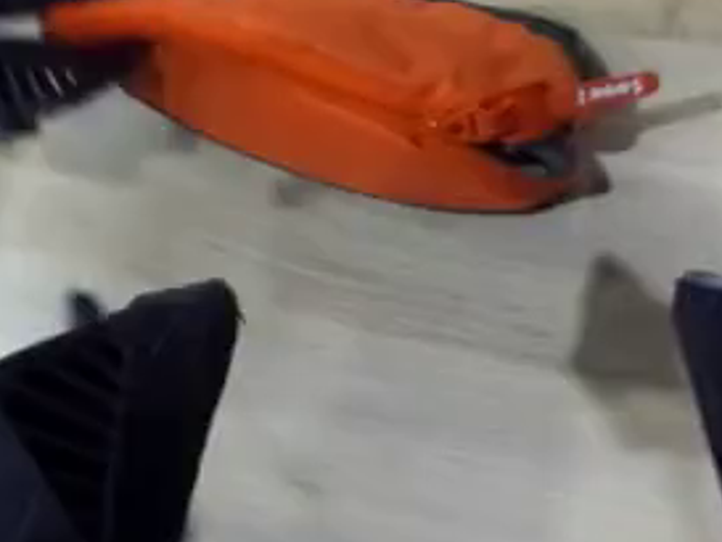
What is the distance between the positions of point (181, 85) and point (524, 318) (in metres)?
0.17

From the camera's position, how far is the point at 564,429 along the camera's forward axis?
38.4cm

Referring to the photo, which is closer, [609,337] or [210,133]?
[609,337]

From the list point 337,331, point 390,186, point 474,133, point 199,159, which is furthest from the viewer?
point 199,159

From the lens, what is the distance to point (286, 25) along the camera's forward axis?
0.33 m

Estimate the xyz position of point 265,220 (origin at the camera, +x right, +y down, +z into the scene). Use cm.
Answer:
(-4.3, -2.3, 45.0)

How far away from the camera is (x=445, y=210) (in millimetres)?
378

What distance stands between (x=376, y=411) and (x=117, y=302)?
150 mm

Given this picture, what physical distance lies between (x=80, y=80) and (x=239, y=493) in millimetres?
198

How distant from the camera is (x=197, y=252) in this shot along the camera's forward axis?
18.43 inches

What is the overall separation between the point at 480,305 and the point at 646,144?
0.10m

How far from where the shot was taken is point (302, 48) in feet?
1.07

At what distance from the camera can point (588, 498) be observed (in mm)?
379

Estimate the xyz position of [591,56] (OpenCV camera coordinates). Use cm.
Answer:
(9.2, -8.5, 37.6)

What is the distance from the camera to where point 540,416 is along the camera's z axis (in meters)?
0.39

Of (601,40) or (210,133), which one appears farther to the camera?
(210,133)

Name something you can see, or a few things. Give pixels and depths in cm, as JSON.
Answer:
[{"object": "bag", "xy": [331, 75], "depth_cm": 32.3}]

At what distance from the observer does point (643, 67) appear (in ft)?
1.20
